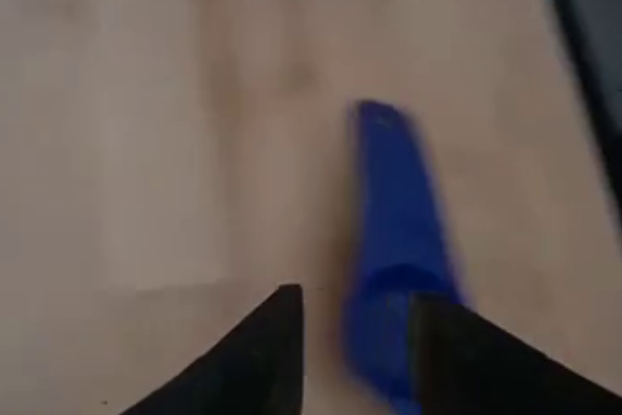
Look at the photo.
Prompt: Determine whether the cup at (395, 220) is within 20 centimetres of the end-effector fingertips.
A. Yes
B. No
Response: A

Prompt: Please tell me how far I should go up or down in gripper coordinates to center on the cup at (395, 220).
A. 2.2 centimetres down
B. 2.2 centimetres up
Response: A

